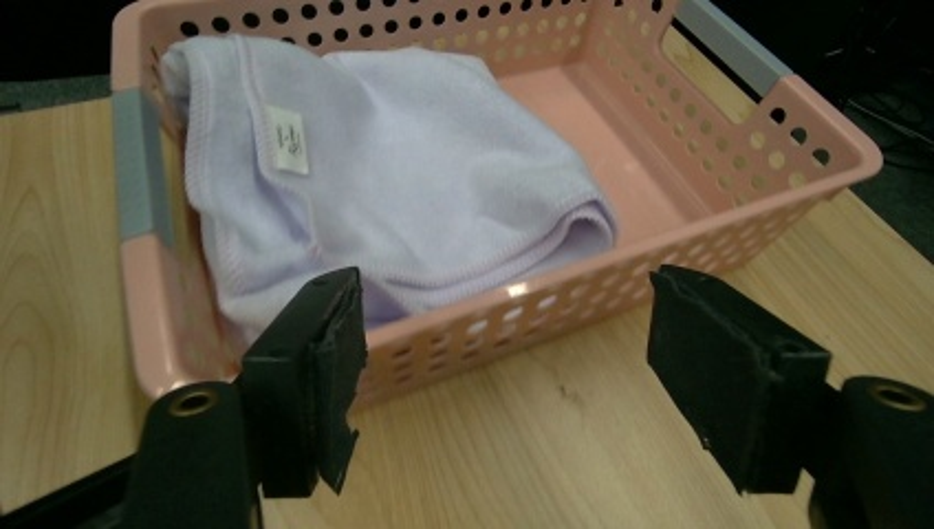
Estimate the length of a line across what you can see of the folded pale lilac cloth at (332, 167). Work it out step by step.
Actual size ≈ 16.3 cm
Opposite edges: (195, 208), (527, 111)
Size in pixels = √((527 − 195)² + (208 − 111)²) = 346 px
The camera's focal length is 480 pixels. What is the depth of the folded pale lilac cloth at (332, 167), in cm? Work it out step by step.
Distance = focal length × actual size ÷ size in pixels = 480 × 16.3 ÷ 346 = 22.6 cm
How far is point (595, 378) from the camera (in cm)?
23.0
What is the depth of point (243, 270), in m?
0.173
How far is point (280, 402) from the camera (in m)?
0.066
